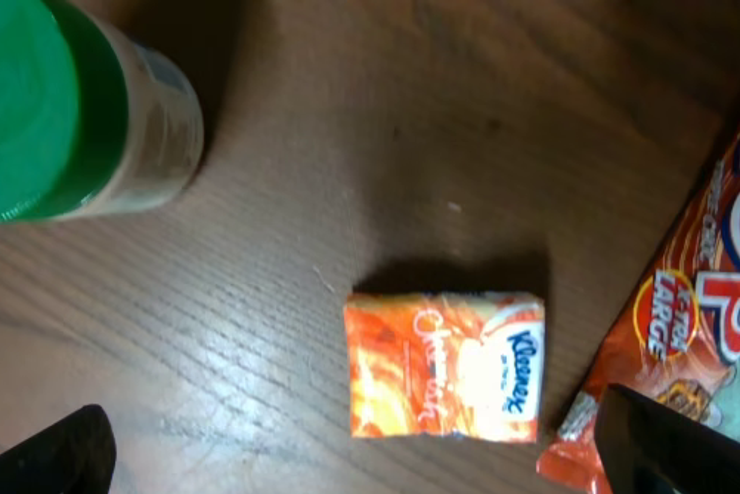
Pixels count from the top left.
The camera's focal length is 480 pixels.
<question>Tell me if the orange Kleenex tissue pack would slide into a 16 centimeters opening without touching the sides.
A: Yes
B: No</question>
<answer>A</answer>
